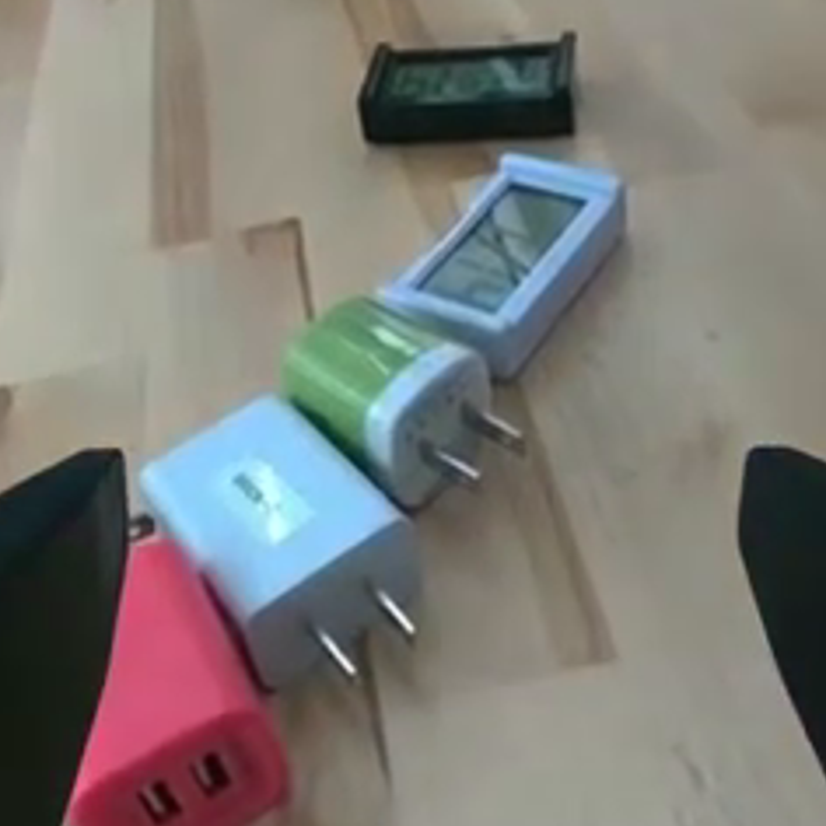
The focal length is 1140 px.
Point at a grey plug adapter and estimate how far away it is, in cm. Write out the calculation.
Position in the image: (278, 519)
Edge pixels: (220, 423), (358, 638)
Span in the image = sqrt((358 - 220)**2 + (638 - 423)**2) = 255 px
Real span ~ 5.1 cm
Distance from the camera = focal length * real span / span in the image = 1140 * 5.1 / 255 = 22.8 cm
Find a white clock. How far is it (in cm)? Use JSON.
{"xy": [495, 281], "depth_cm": 26.5}
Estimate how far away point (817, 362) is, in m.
0.244
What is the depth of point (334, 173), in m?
0.334
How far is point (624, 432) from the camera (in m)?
0.239
